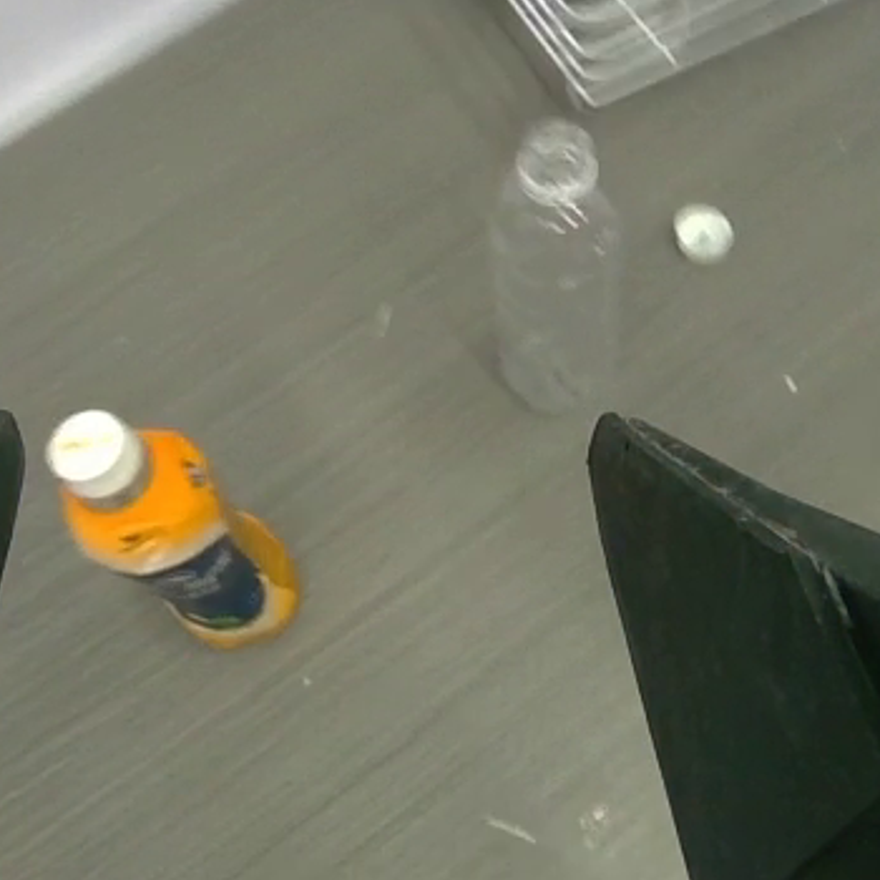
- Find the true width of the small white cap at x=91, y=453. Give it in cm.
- approximately 3.5cm
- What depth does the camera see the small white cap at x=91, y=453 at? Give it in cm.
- approximately 37.6cm
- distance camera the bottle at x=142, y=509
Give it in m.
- approximately 0.395m
